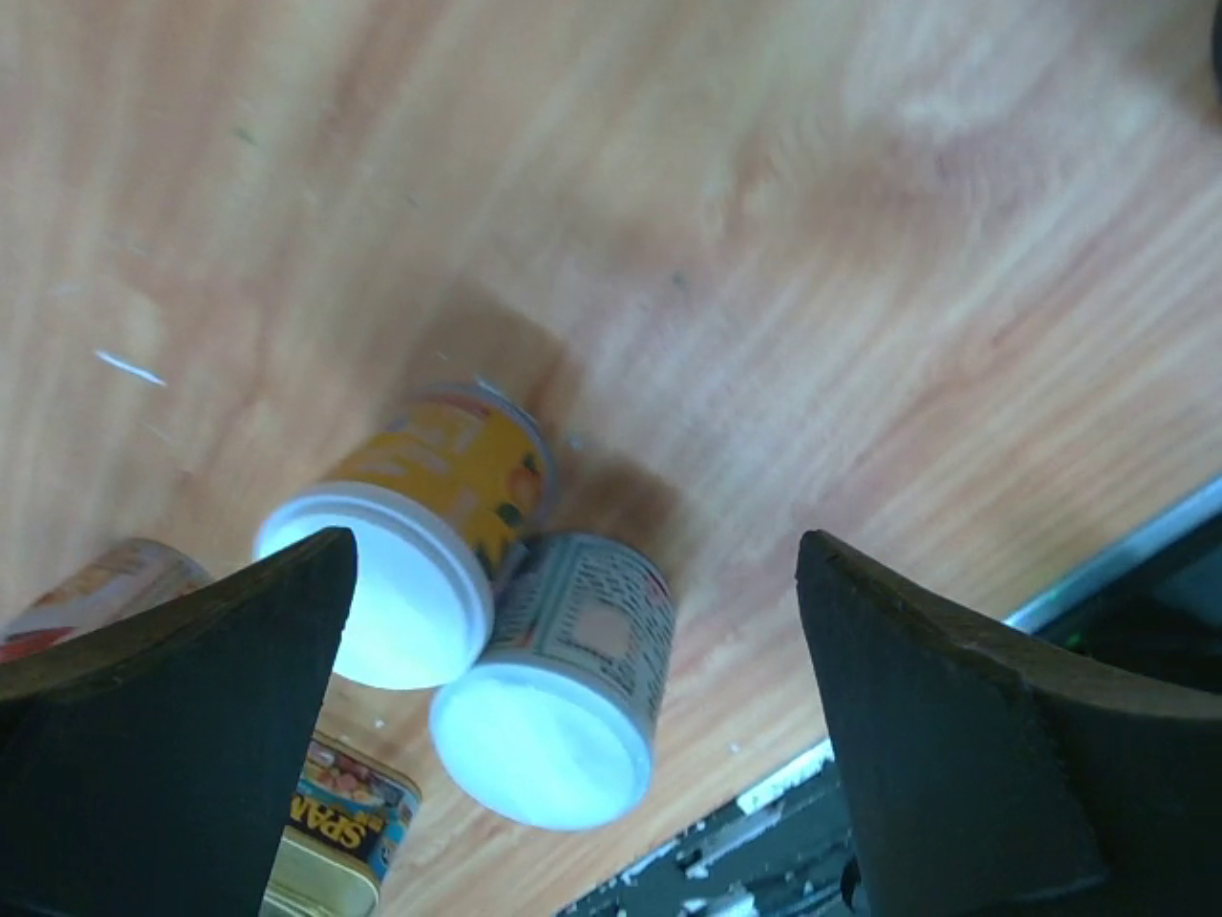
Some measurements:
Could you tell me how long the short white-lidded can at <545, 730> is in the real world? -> About 0.091 meters.
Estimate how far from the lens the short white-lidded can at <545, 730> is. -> The short white-lidded can at <545, 730> sits about 0.209 meters away.
